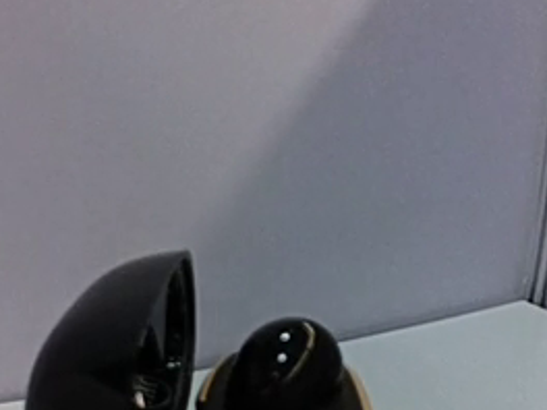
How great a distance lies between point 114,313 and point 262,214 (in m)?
0.670

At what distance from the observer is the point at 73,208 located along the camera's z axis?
2.080ft

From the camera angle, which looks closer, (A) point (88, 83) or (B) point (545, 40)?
(A) point (88, 83)

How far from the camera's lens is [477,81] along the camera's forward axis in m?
0.885

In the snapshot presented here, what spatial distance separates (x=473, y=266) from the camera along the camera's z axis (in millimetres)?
967

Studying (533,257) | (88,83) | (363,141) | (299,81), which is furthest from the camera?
(533,257)

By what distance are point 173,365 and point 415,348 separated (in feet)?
2.557

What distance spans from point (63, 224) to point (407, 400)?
0.384 m

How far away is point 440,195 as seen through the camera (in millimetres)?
894

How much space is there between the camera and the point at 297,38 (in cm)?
72.2

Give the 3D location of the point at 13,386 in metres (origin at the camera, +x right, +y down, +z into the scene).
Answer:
(-0.252, 0.175, 0.639)

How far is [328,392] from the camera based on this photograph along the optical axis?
8.5 centimetres

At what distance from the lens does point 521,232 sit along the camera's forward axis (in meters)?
1.011

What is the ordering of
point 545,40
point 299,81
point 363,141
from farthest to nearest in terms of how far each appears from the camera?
point 545,40 > point 363,141 > point 299,81

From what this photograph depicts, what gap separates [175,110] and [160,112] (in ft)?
0.050

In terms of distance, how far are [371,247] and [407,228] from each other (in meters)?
0.059

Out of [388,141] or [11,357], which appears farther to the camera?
[388,141]

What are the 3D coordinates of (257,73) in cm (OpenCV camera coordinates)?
(-1.6, -13.3, 70.8)

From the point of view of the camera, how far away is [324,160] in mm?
778

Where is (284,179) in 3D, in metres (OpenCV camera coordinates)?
(0.012, -0.028, 0.755)

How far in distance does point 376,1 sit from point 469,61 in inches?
6.98

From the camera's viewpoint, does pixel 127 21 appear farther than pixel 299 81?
No

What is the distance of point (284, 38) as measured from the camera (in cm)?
71.4
